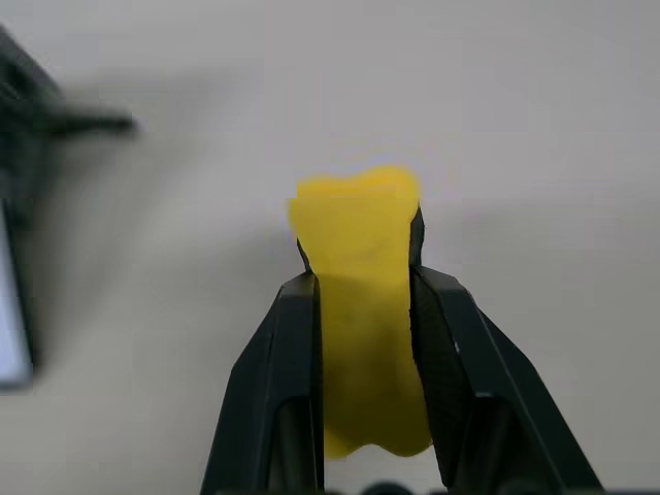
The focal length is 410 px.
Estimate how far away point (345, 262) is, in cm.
9.2
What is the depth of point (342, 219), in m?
0.094
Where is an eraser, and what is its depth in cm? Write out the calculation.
Pixel: (357, 232)
Endpoints: (353, 175), (366, 445)
Size in the image = √((366 - 353)² + (445 - 175)²) = 270 px
Actual size ≈ 6.1 cm
Distance = focal length × actual size / size in the image = 410 × 6.1 / 270 = 9.3 cm
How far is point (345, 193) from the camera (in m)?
0.096
